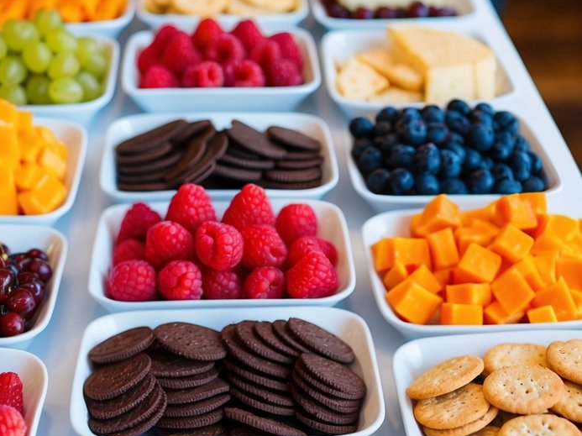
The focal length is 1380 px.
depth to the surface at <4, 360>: 1.07m
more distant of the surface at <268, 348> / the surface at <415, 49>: the surface at <415, 49>
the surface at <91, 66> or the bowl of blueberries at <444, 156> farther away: the surface at <91, 66>
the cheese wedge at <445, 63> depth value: 1.41m
